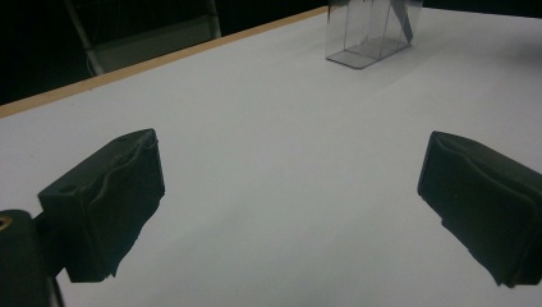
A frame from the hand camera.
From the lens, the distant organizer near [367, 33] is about 326 mm away.
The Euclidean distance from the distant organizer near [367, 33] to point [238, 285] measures 306 mm.
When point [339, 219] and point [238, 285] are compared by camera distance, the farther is point [339, 219].
